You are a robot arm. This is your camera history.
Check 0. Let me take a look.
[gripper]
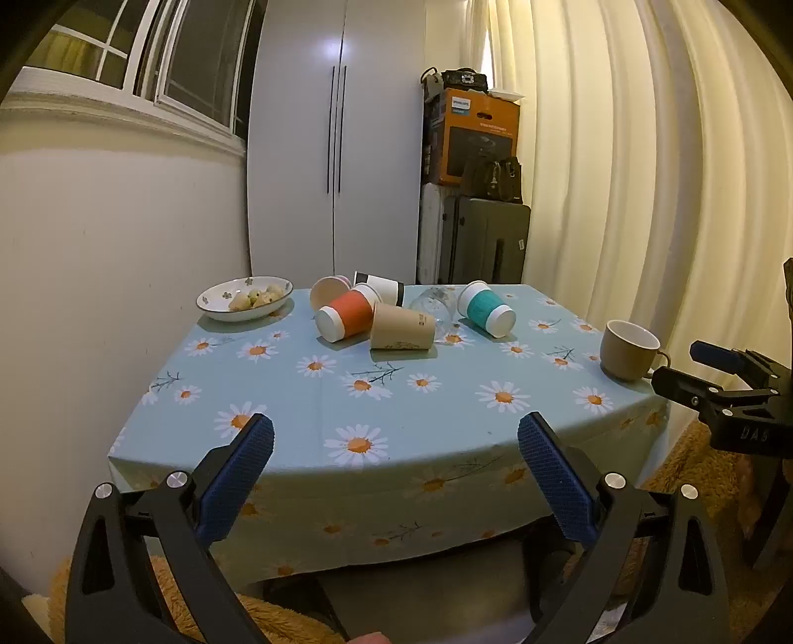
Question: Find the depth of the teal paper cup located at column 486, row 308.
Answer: 494mm

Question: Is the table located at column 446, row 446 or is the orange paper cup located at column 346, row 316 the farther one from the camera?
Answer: the orange paper cup

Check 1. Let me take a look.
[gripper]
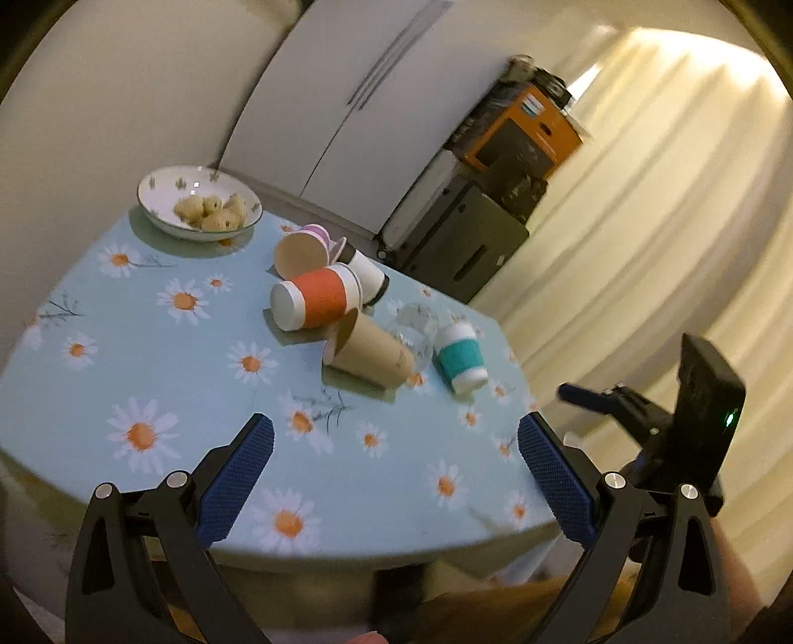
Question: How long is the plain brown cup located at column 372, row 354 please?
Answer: 99mm

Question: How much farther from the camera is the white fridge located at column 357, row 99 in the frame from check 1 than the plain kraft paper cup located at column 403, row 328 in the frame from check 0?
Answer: 755mm

